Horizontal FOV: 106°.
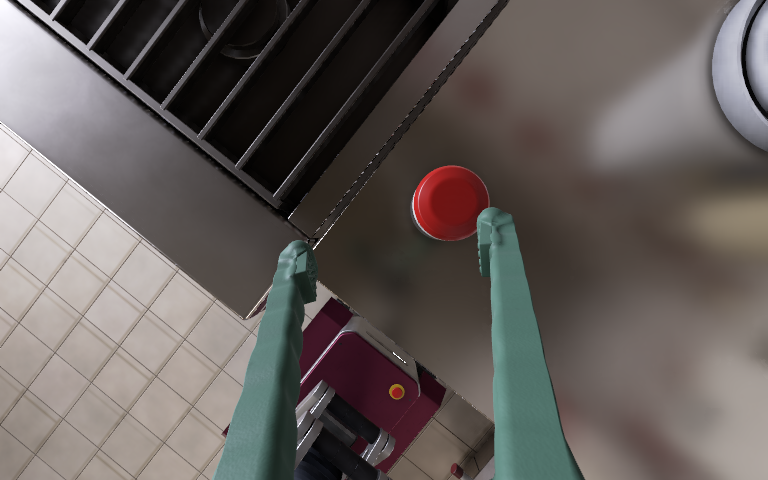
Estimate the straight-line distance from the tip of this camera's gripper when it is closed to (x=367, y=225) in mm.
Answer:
123

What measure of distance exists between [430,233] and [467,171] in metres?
0.06

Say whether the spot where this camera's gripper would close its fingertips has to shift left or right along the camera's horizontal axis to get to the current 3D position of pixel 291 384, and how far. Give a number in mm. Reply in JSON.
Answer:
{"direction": "left", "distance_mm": 33}

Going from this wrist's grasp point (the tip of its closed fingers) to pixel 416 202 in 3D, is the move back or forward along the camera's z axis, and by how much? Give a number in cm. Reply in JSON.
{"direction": "forward", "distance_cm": 6.2}

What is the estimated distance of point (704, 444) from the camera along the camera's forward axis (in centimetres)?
28.6

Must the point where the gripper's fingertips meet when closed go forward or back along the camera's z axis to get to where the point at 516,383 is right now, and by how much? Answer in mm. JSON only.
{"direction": "back", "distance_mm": 109}

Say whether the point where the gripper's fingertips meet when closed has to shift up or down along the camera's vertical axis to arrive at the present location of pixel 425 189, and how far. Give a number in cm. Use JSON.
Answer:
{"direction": "up", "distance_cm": 4.2}

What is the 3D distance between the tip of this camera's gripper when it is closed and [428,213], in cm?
6.8

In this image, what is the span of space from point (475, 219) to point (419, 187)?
0.05 meters

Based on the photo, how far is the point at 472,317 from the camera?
0.955 feet

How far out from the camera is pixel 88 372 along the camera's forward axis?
48.02 inches

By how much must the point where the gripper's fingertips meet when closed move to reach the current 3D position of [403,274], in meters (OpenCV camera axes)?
(0.014, 0.033, 0.119)

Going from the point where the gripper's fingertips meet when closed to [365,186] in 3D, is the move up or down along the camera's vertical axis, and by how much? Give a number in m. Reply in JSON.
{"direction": "up", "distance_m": 0.056}

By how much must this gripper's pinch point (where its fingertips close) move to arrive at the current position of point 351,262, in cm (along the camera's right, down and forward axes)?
(-3.9, 2.1, 12.1)

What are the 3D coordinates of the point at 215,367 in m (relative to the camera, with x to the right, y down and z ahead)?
(-0.699, 0.529, 1.202)

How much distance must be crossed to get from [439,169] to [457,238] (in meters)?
0.06

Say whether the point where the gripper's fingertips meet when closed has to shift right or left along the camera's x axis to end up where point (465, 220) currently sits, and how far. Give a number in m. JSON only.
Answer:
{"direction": "right", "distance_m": 0.058}

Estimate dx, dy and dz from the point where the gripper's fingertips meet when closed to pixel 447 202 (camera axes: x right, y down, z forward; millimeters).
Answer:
(44, -31, 55)

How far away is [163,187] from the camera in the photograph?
0.30 meters

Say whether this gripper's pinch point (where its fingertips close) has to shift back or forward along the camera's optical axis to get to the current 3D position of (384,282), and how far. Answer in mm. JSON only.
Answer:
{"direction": "forward", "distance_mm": 120}
